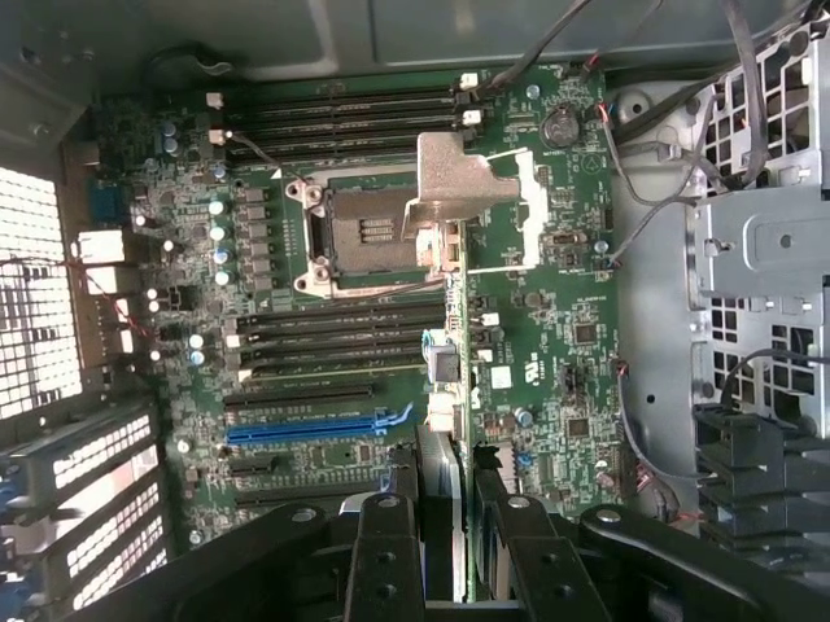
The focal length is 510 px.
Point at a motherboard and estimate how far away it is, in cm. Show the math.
Location: (318, 323)
Opposite edges: (137, 322), (614, 283)
Span in the image = sqrt((614 - 137)^2 + (322 - 283)^2) = 479 px
True span: about 28.8 cm
Distance from the camera = focal length * true span / span in the image = 510 * 28.8 / 479 = 30.7 cm
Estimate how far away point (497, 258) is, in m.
0.308
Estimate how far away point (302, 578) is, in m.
0.095
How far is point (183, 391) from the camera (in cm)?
31.0
